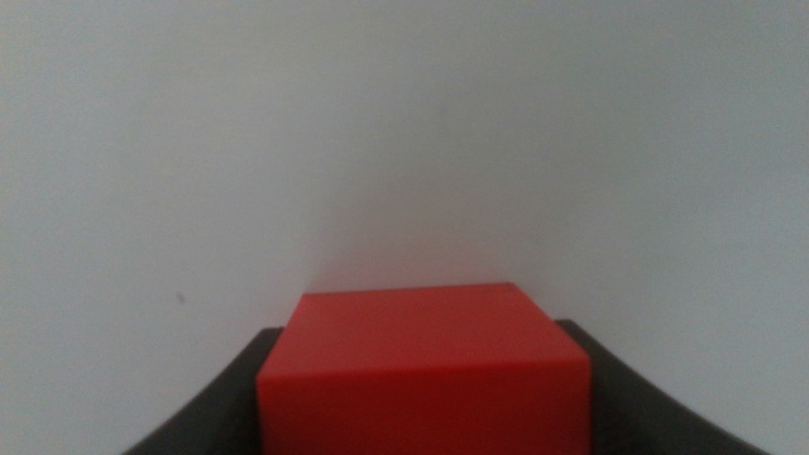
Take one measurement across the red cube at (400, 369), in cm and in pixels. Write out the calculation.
True span ≈ 5.4 cm
Edge pixels: (261, 369), (589, 369)
Span in the image = 589 − 261 = 328 px
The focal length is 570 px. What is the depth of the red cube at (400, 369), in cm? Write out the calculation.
Distance from the camera = focal length × true span ÷ span in the image = 570 × 5.4 ÷ 328 = 9.4 cm
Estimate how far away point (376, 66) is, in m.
0.14
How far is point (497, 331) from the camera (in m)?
0.11
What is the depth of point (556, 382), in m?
0.09
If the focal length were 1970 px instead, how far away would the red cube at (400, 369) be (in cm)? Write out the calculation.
Distance from the camera = focal length × true span ÷ span in the image = 1970 × 5.4 ÷ 328 = 32.4 cm
